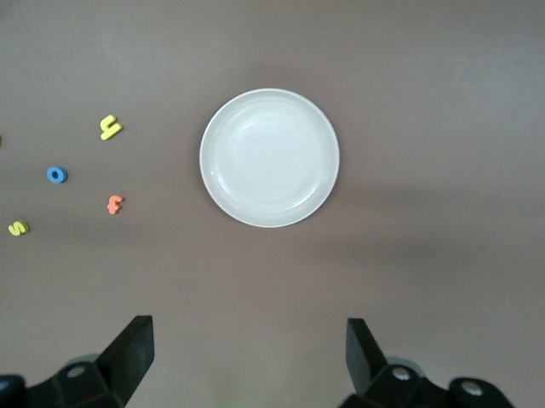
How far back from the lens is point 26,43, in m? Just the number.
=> 0.453
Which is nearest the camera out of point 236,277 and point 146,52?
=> point 146,52
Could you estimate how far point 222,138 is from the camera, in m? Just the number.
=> 0.476
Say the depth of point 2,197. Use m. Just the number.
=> 0.513
